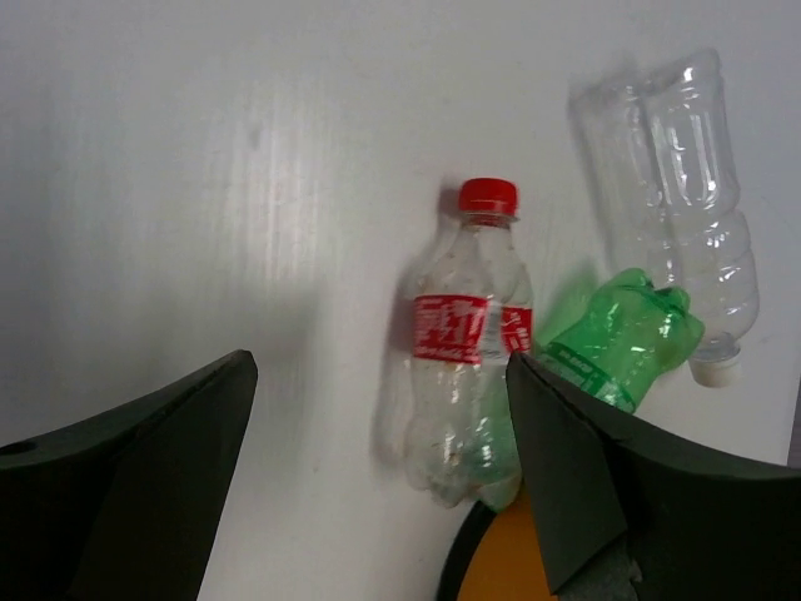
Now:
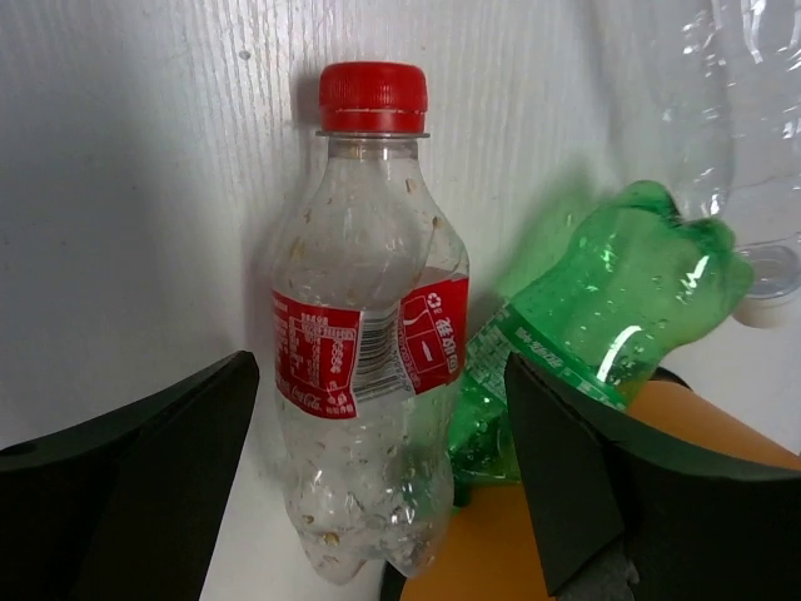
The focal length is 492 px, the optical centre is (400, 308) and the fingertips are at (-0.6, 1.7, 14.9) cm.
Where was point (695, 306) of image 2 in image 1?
[671, 339]
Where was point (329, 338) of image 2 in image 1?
[471, 313]
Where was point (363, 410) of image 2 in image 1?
[484, 363]
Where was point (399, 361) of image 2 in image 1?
[501, 343]
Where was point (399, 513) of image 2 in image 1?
[489, 454]
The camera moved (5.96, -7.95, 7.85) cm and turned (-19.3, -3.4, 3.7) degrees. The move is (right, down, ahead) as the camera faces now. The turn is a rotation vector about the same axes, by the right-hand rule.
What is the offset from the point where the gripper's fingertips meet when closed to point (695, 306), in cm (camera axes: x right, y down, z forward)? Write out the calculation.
Match in image 1: (671, 339)
Lens distortion: small
Corrected for the turn = (671, 339) rotated by (19.3, 3.4, -3.7) degrees = (720, 147)
Shift in y = 147 − 306 = -159 px
Pixels from centre = 147 − 308 = -161 px
Depth = (focal length × move down − pixels from centre × move ahead) / shift = (492 × (-7.95) − (-161) × 7.85) / (-159) = (-3911.4 − (-1263.85)) / (-159) = -2647.55 / (-159) = 16.7 cm
Right of the camera = (x − centre x) × depth / focal length = (695 − 400) × 16.7 / 492 = 10.0 cm
Down from the camera = (y − centre y) × depth / focal length = (306 − 308) × 16.7 / 492 = -0.1 cm
Offset = (right, down, depth) − fingertips = (10.0, -0.1, 16.7) − (-0.6, 1.7, 14.9) = (10.6, -1.8, 1.8) cm
Between the fingers? no
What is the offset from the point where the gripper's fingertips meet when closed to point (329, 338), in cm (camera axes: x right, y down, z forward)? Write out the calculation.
Match in image 1: (471, 313)
Lens distortion: small
Corrected for the turn = (471, 313) rotated by (19.3, 3.4, -3.7) degrees = (501, 134)
Shift in y = 134 − 338 = -204 px
Pixels from centre = 134 − 308 = -174 px
Depth = (focal length × move down − pixels from centre × move ahead) / shift = (492 × (-7.95) − (-174) × 7.85) / (-204) = (-3911.4 − (-1365.9)) / (-204) = -2545.5 / (-204) = 12.5 cm
Right of the camera = (x − centre x) × depth / focal length = (329 − 400) × 12.5 / 492 = -1.8 cm
Down from the camera = (y − centre y) × depth / focal length = (338 − 308) × 12.5 / 492 = 0.8 cm
Offset = (right, down, depth) − fingertips = (-1.8, 0.8, 12.5) − (-0.6, 1.7, 14.9) = (-1.2, -0.9, -2.4) cm
Between the fingers? no
